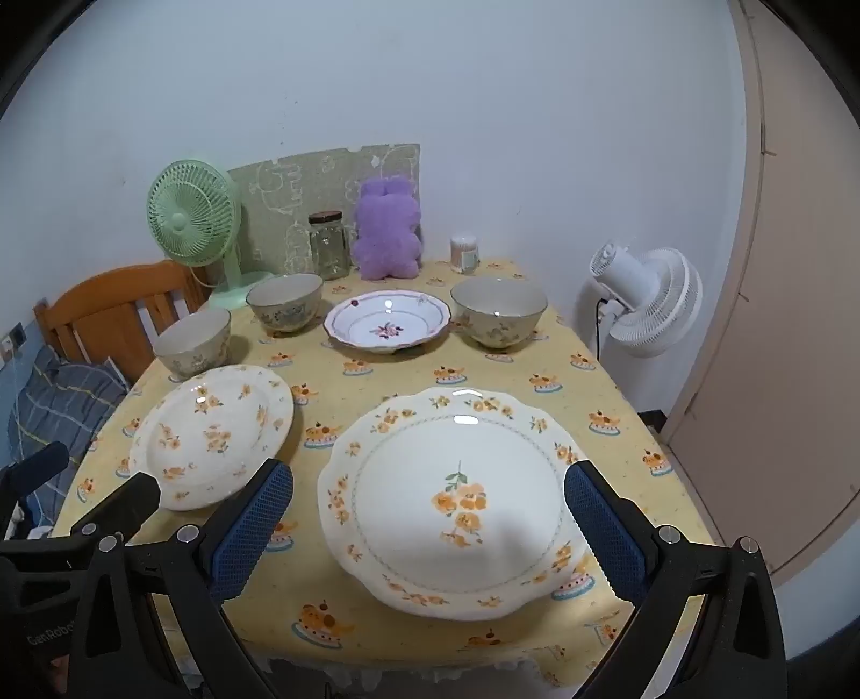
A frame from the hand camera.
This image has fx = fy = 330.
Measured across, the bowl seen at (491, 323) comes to 10.4 cm.
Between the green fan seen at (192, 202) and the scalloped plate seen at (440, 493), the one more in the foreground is the scalloped plate.
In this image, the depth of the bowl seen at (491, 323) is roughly 37.9 cm.
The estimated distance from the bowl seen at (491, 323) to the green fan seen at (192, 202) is 52.4 cm.
